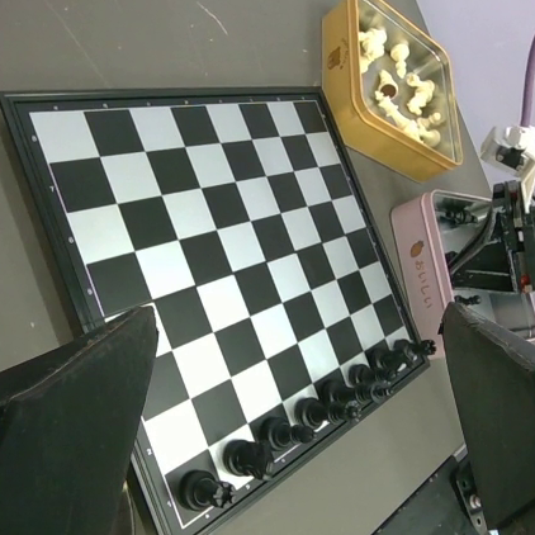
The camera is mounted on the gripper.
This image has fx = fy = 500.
Measured only along the gripper's pointing direction, how far away from the fingertips is the tiny black pawn at (278, 434), in centimeters? Return JSON.
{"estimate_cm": 5.0}

Measured only along the gripper's pointing direction, how far away from the fingertips is the board at (209, 208), in centimeters? Return JSON.
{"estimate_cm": 19.7}

Where does the tiny black pawn at (278, 434) sit laterally compared with the fingertips, in centimeters? Return JSON. Positive means right.
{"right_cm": -1.3}

Quick one: lateral offset from the jaws to the board at (209, 208), in centimeters? Return JSON. Use signs: + is right.
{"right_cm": -6.9}

